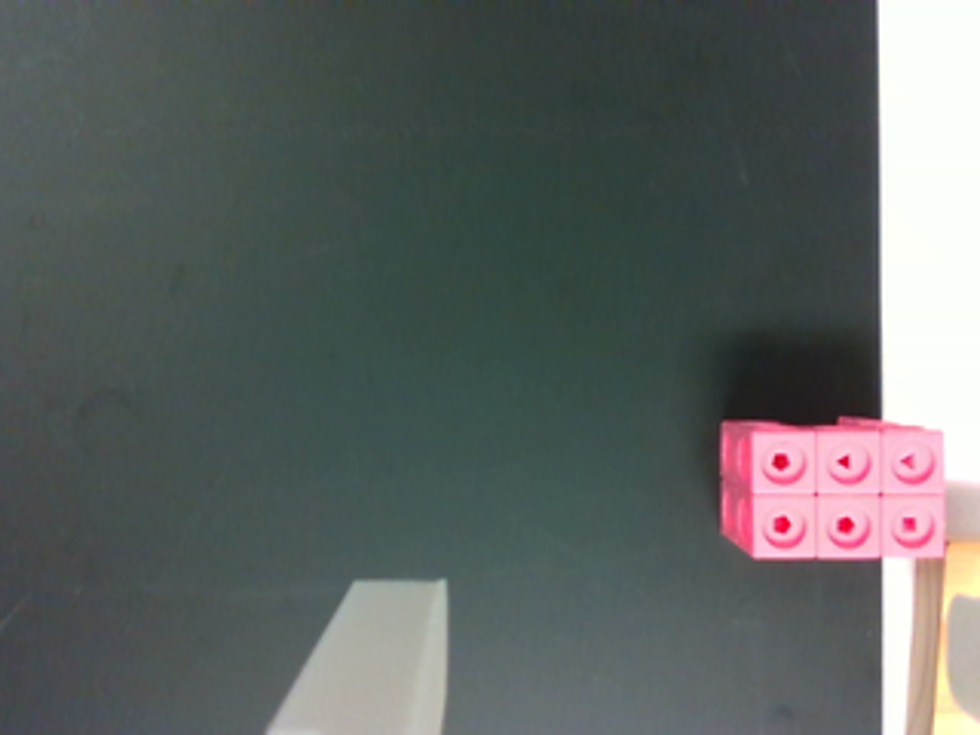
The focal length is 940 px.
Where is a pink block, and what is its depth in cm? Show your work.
Location: (849, 519)
Opposite edges: (819, 525), (877, 525)
Apparent size = 877 - 819 = 58 px
Real size ≈ 1.8 cm
Distance = focal length * real size / apparent size = 940 * 1.8 / 58 = 29.2 cm
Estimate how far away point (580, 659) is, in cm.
33.3
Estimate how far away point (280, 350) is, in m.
0.33
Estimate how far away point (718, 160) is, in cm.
32.8
